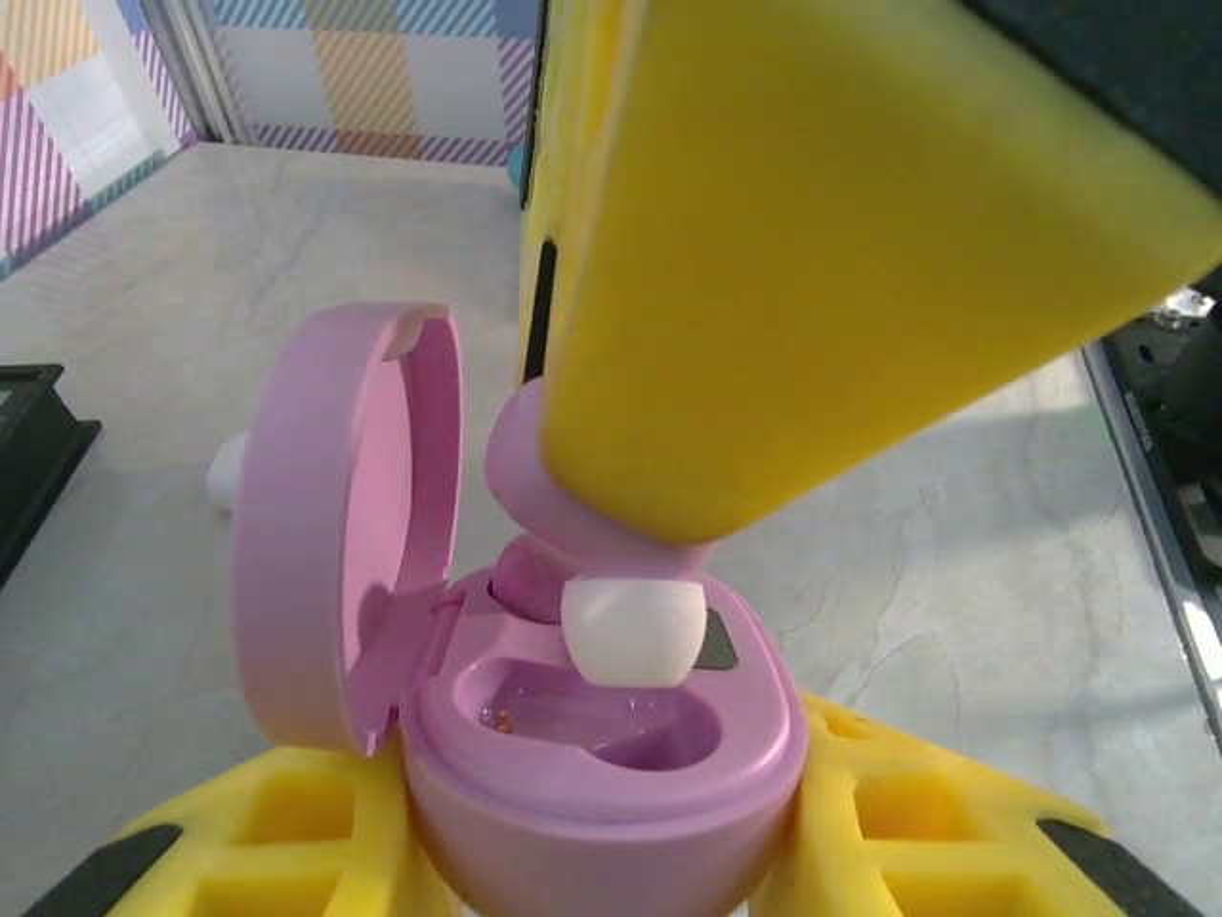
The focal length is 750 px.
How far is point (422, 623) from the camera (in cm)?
8.9
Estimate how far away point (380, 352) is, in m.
0.062
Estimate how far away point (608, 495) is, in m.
0.061
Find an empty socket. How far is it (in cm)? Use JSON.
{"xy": [640, 726], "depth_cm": 7.1}
